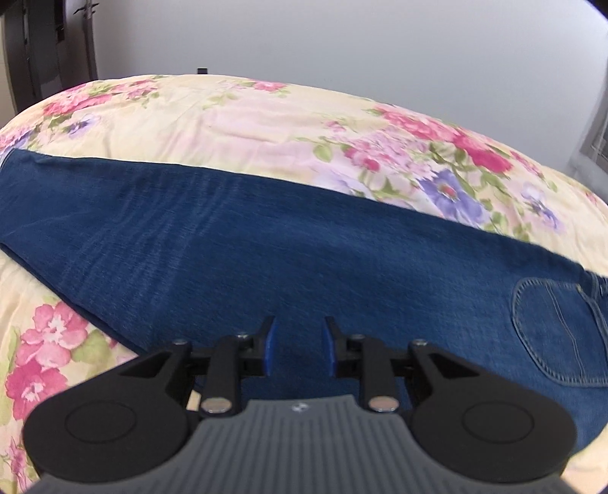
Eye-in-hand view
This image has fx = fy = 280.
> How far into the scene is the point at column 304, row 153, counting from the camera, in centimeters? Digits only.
35.6
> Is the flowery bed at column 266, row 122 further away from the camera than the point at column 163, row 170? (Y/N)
Y
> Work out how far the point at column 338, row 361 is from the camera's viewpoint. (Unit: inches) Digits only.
3.5
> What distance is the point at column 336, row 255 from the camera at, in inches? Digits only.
9.5
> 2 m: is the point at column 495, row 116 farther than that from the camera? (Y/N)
N
